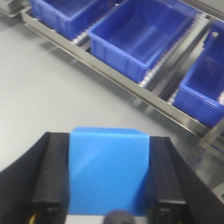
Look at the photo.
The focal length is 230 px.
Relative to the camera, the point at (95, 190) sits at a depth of 11.0 centimetres.
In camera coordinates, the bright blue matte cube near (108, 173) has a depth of 10.7 centimetres.
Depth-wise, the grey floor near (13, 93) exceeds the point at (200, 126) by 20.7 centimetres.
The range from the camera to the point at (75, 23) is 121.4 centimetres.
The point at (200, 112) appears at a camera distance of 105.2 centimetres.
